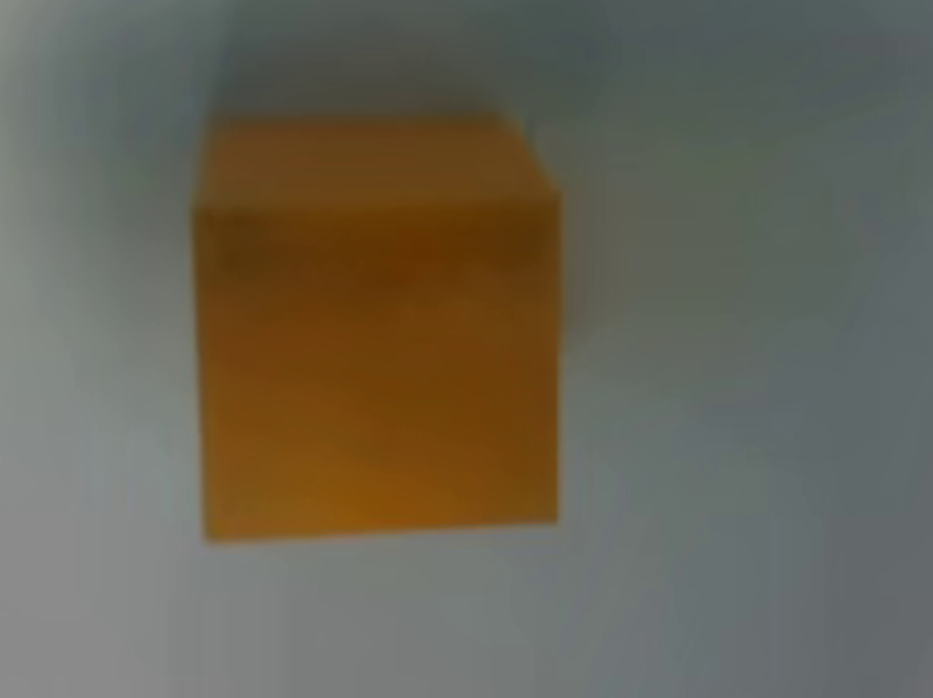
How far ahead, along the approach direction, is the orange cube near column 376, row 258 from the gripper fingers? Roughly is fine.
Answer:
About 2 in
